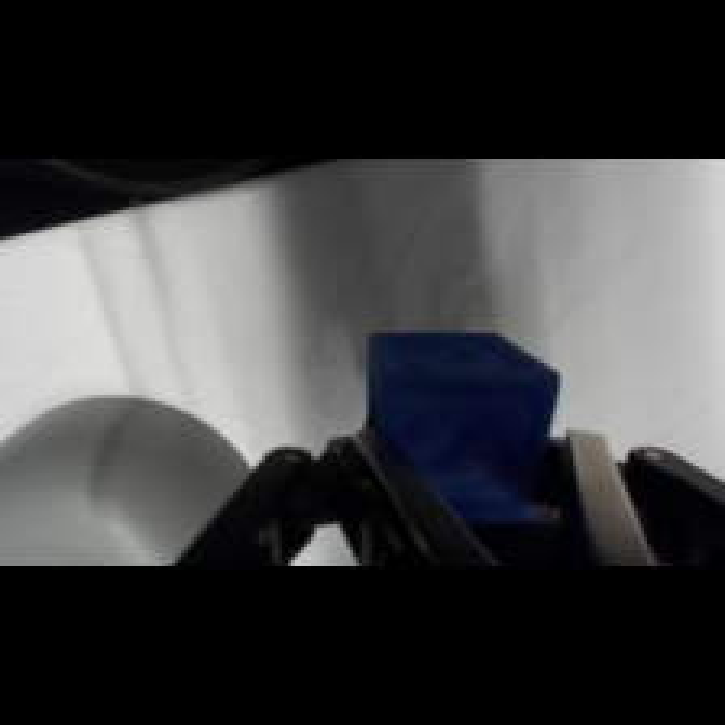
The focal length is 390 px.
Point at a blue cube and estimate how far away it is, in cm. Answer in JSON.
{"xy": [470, 412], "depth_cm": 11.8}
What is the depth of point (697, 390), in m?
0.223
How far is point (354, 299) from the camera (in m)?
0.212
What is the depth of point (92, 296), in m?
0.211
